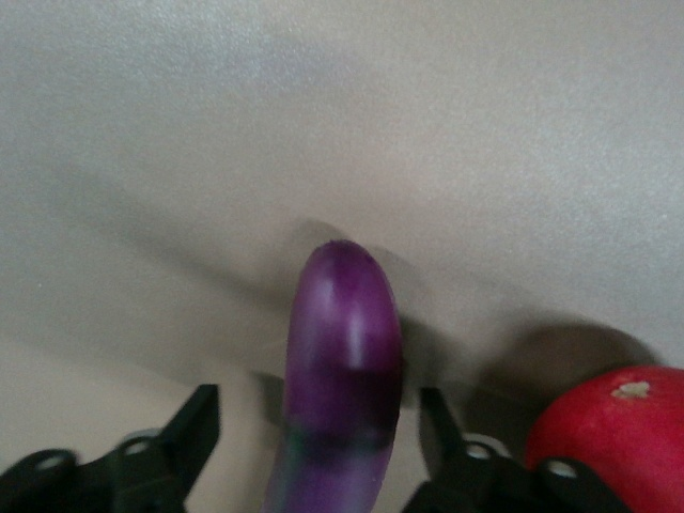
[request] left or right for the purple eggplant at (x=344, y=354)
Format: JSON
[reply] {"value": "right"}
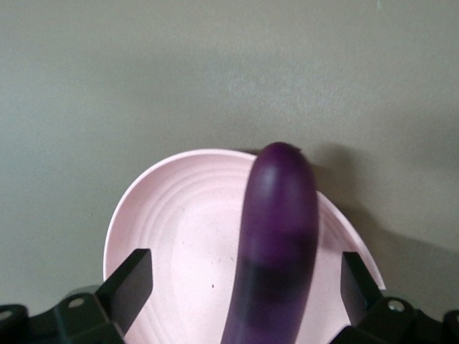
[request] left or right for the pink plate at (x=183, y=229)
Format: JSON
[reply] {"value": "left"}
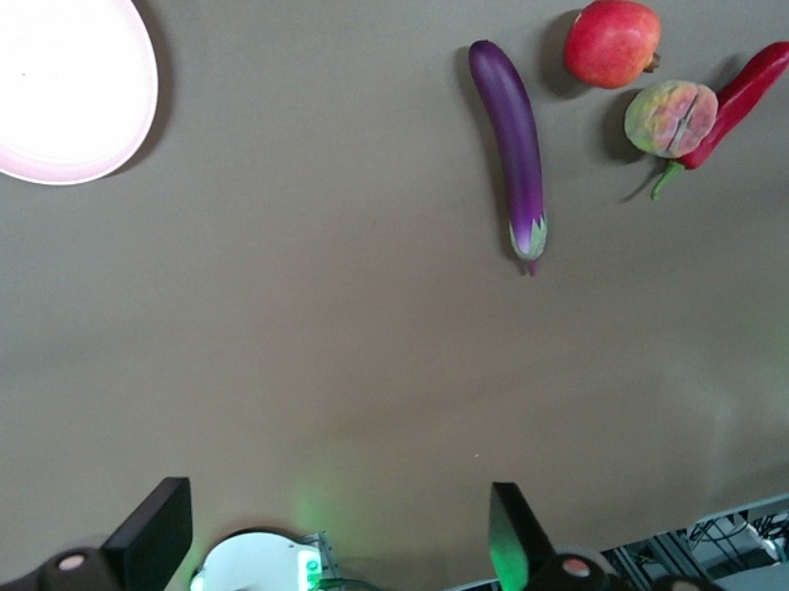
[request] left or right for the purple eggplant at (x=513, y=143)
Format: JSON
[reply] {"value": "right"}
